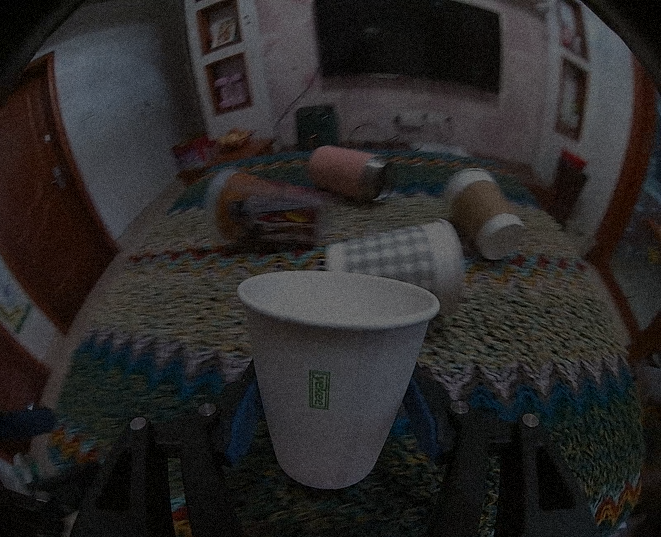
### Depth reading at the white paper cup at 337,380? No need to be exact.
7 cm

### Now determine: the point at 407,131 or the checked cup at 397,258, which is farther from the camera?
the point at 407,131

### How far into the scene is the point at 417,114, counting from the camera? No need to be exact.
121 cm

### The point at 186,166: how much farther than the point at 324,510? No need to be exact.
97 cm

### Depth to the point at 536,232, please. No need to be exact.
24 cm

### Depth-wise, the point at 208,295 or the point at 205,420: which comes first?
the point at 205,420

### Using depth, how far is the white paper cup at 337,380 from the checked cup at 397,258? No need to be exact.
9 cm

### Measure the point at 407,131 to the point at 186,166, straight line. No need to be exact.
130 cm

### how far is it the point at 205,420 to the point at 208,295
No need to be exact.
17 cm

